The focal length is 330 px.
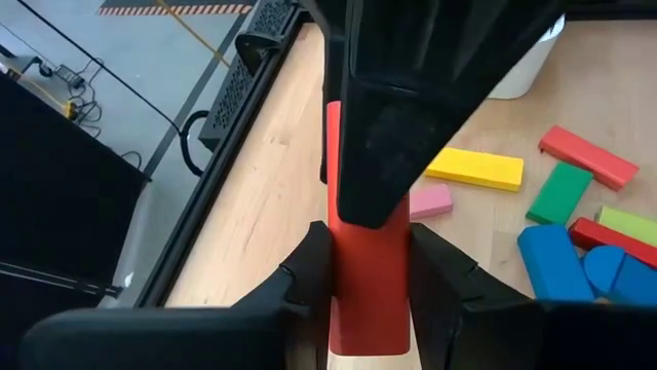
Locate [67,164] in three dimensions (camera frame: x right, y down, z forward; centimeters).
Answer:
(-99.0, -8.7, 123.4)

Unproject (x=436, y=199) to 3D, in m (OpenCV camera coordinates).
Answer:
(0.101, 0.011, 0.317)

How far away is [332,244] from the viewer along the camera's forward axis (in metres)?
0.09

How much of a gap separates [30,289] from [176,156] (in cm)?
78.9

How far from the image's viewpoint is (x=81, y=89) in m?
2.19

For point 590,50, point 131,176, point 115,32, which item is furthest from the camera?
point 115,32

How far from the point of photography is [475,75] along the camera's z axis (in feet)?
0.22

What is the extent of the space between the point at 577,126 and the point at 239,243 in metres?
0.37

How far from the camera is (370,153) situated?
3.05 inches

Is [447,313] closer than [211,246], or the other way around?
[447,313]

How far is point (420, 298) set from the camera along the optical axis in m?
0.08

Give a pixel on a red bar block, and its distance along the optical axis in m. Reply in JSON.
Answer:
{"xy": [366, 258], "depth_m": 0.095}

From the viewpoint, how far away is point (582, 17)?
1.276 feet

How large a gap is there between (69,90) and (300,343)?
9.454 feet

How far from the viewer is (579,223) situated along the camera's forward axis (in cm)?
26.2

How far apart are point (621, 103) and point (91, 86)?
2.69 meters

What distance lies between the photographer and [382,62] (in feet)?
0.22

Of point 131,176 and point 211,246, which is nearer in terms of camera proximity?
point 211,246
